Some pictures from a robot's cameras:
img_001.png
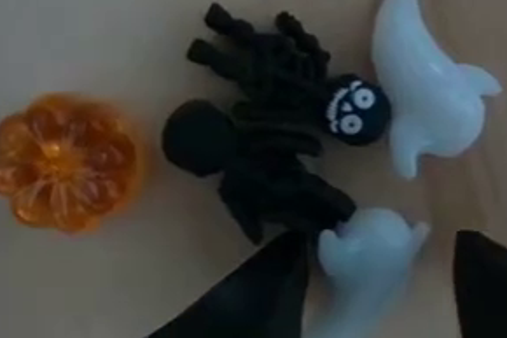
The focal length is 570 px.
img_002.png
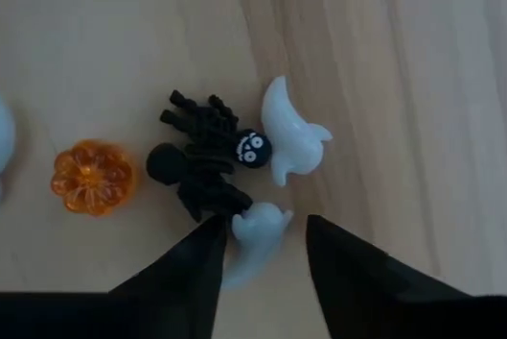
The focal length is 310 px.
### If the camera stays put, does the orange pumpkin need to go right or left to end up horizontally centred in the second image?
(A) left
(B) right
(B)

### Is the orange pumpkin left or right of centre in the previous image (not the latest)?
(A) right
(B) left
(B)

